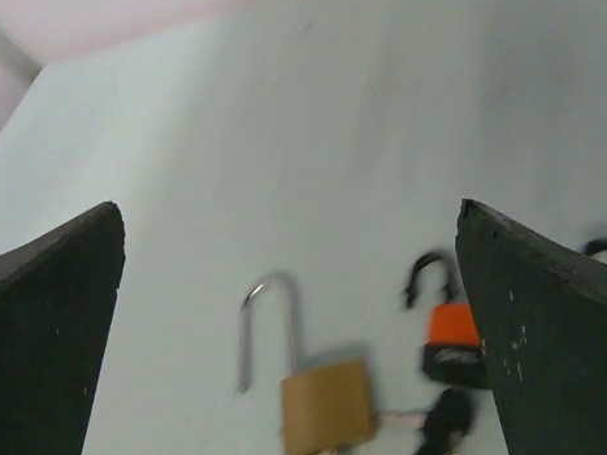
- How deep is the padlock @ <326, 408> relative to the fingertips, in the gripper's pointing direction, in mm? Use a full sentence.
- The approach depth from the fingertips to the padlock @ <326, 408> is about 8 millimeters.
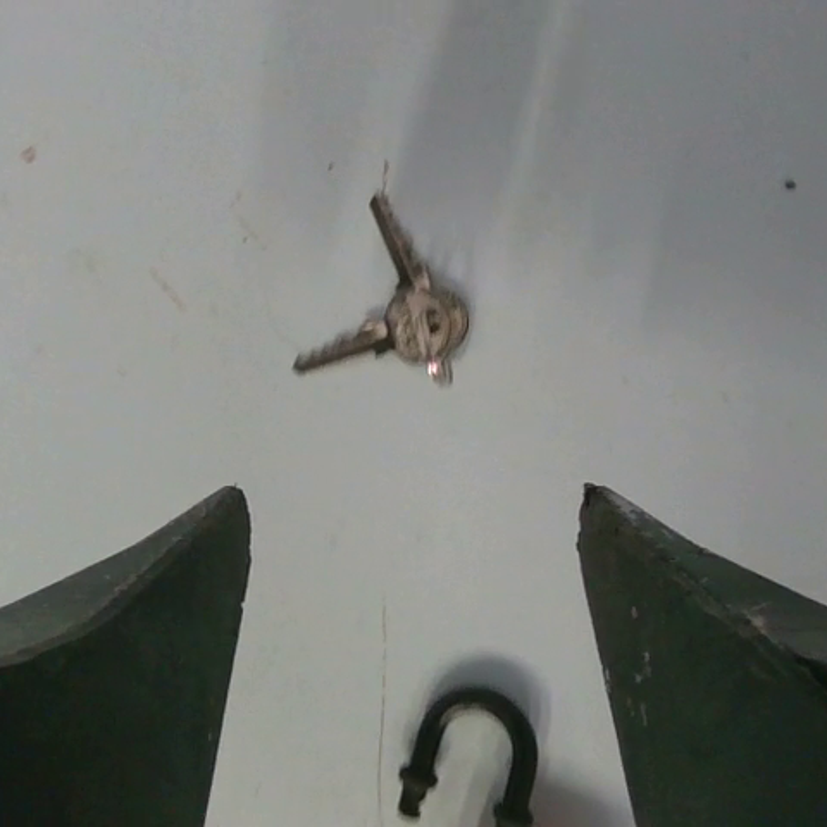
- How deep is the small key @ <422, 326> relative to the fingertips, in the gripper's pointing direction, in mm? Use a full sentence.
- The approach depth from the fingertips to the small key @ <422, 326> is about 57 millimeters.
